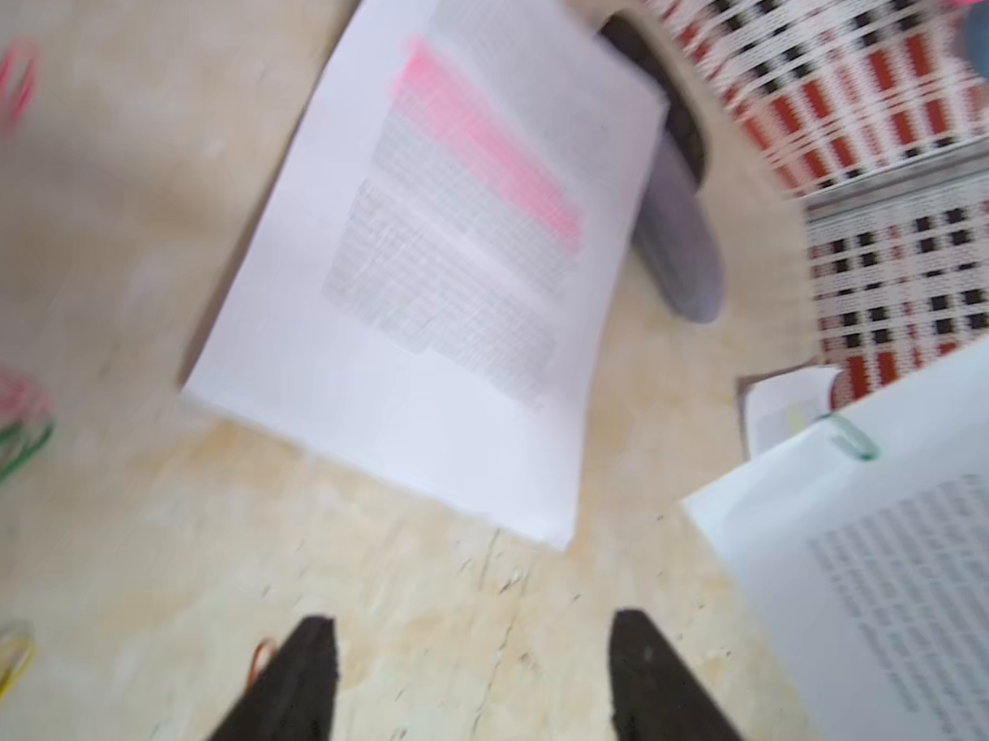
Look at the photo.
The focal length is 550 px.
Can you tell if the green paperclip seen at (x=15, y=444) is to the left of your hand? Reply YES or NO.
=> YES
Would the fingertips overshoot the level of the green paperclip were the gripper moved 8 cm forward along its axis? Reply YES or NO.
=> YES
